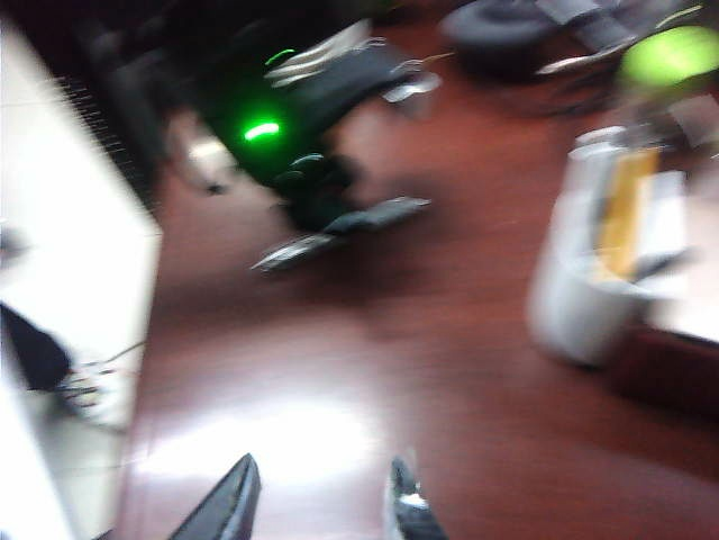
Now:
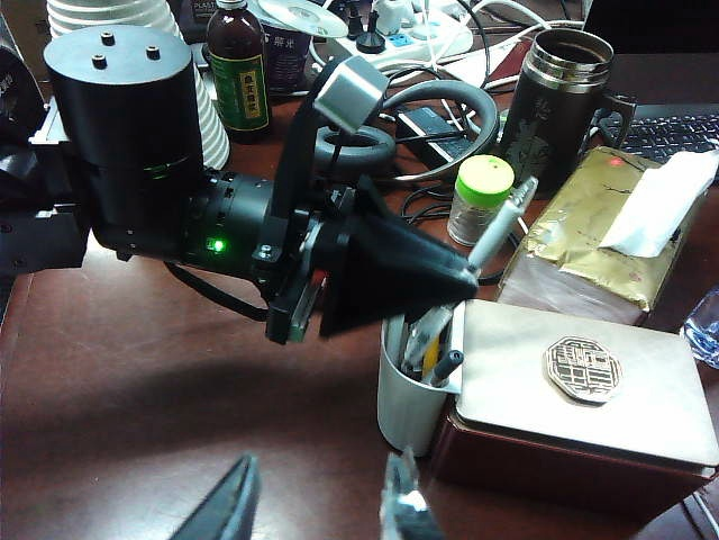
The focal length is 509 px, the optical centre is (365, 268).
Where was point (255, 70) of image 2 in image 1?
out of view
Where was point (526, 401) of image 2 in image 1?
out of view
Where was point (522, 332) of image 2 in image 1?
out of view
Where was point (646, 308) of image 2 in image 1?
out of view
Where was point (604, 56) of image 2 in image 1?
out of view
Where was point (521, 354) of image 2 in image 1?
out of view
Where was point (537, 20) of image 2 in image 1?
out of view
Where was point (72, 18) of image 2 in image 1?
out of view
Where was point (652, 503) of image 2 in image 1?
out of view
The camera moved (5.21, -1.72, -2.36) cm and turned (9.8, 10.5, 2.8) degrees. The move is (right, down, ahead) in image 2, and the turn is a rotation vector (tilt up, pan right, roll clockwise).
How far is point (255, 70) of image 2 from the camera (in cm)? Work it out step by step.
Same point in image 1: out of view, so can't triangulate
Estimated depth: about 55.5 cm
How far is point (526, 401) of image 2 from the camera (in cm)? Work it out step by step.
Same point in image 1: out of view, so can't triangulate
Estimated depth: about 30.5 cm
